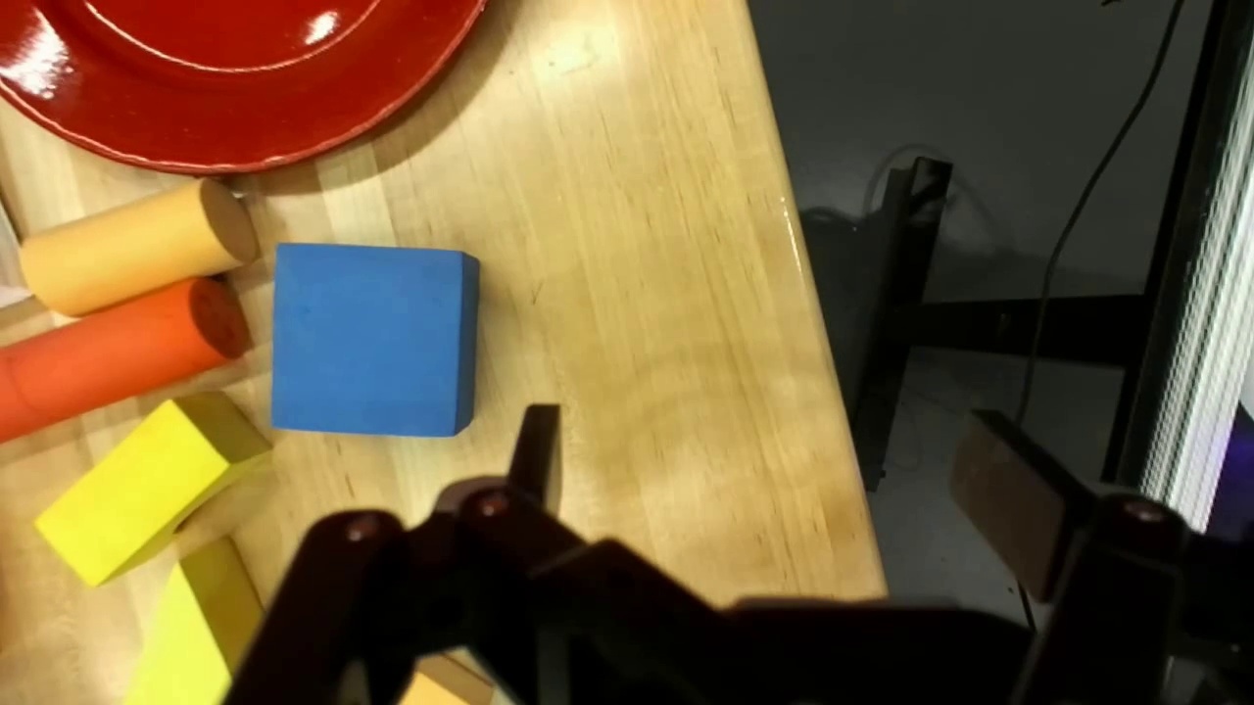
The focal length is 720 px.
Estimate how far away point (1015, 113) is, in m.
1.45
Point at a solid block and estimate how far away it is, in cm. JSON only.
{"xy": [367, 337], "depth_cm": 28.9}
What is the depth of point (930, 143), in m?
1.43
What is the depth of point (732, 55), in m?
0.34
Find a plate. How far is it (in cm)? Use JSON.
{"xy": [240, 121], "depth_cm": 31.1}
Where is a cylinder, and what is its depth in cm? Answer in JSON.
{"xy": [109, 356], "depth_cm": 28.9}
